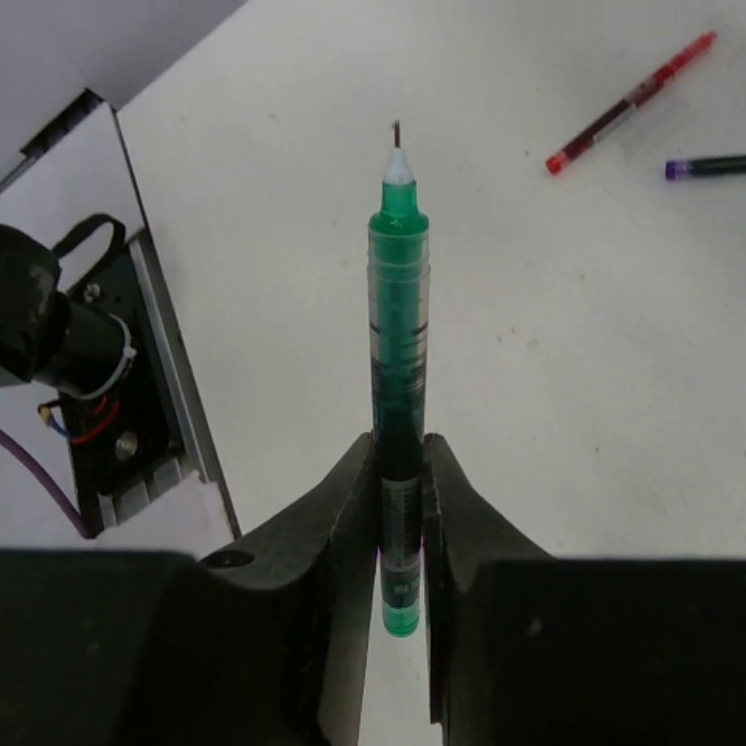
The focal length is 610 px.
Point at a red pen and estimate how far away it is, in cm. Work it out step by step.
Location: (651, 86)
Endpoints: (550, 170), (715, 33)
Apparent size = √((715 - 550)² + (170 - 33)²) = 214 px
Actual size ≈ 11.7 cm
Distance = focal length · actual size / apparent size = 610 · 11.7 / 214 = 33.4 cm
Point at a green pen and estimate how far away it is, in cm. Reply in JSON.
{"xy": [400, 229], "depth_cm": 9.0}
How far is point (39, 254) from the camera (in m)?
0.36
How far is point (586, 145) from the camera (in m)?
0.35
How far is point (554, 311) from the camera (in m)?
0.33
